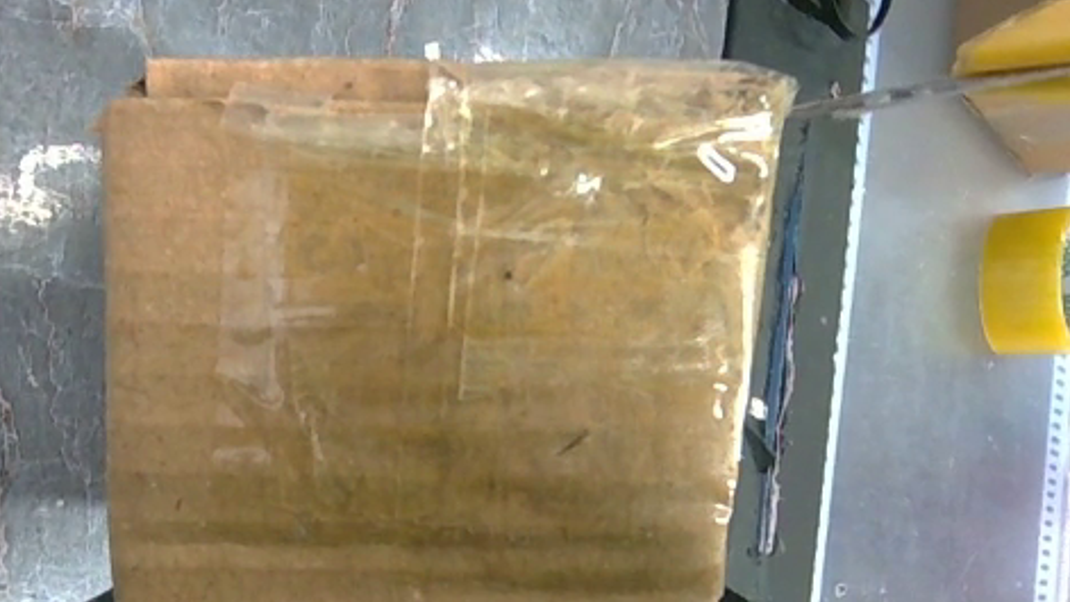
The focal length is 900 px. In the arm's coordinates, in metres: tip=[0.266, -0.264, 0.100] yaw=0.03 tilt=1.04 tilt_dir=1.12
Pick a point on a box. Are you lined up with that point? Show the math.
Box: pixel (432, 310)
Going straight down, the gripper lands at: (194, 466)
Offset right in the picture ≈ -0.050 m (measured parallel to the ground, though from here the point appears right of the landing spot)
Offset up in the picture ≈ 0.026 m
Picture right, in the arm's axes = (cos(yaw), sin(yaw)) = (cos(0.03), sin(0.03)) = (1.000, 0.030)
Picture up, in the arm's axes = (-sin(yaw), cos(yaw)) = (-0.030, 1.000)
Move = offset right × picture right + offset up × picture up = -0.050 × (1.000, 0.030) + 0.026 × (-0.030, 1.000) = (-0.051, 0.024) m
Target = tip + move = (0.266, -0.264) + (-0.051, 0.024) = (0.215, -0.240) m
Distance to move = √((-0.051)² + 0.024²) = 0.056 m
Lined up (within 0.02 m)? 0.056 ≥ 0.02, so no
